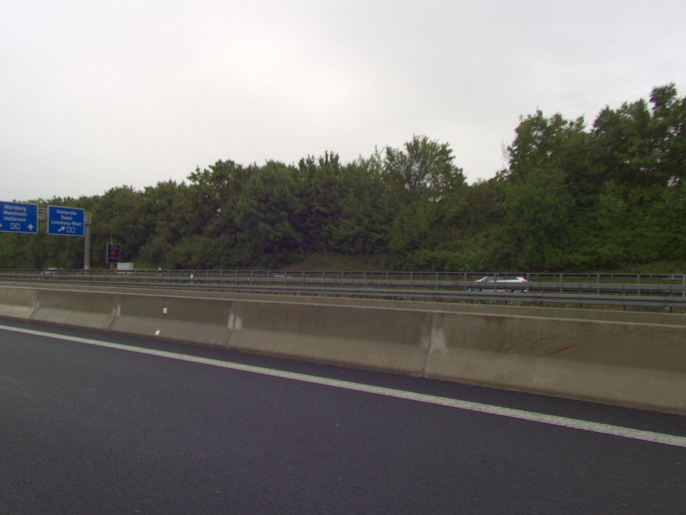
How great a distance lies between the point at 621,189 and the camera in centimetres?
4271

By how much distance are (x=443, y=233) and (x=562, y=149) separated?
10.9 m

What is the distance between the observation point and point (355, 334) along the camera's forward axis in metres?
7.85

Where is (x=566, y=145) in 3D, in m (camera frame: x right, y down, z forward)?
(16.57, -8.22, 44.23)

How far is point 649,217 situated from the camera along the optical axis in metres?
40.6

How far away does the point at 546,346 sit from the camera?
6.50 metres

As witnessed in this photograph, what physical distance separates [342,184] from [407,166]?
7.07 metres

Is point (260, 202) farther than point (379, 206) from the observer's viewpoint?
Yes

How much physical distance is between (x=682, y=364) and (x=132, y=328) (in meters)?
8.81

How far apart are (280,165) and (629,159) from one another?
36.0 metres

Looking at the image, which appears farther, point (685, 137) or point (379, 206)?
point (379, 206)

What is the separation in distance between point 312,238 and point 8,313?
43.3 meters

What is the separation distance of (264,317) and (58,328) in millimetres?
6116

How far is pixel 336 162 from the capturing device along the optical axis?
197 ft

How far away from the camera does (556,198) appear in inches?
1646

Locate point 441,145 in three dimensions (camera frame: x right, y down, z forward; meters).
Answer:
(8.89, -10.11, 53.03)

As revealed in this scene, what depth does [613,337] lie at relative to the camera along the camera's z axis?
6144 millimetres

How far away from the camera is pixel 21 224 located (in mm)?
62319

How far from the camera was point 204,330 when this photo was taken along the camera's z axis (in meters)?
9.50

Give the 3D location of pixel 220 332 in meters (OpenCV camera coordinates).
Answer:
(-2.09, 1.24, 9.30)

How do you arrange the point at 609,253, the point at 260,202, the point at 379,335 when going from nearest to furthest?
the point at 379,335, the point at 609,253, the point at 260,202

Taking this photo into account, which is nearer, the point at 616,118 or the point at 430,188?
the point at 616,118

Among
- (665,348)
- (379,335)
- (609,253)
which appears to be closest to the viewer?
(665,348)
